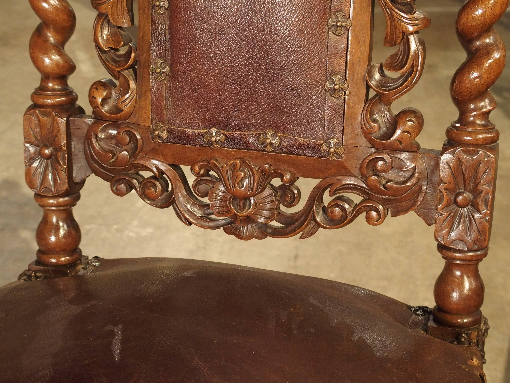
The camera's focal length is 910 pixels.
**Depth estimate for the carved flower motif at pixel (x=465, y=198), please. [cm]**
80.9 centimetres.

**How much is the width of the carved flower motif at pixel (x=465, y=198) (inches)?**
1.8 inches.

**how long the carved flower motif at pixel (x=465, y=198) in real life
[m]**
0.089 metres.

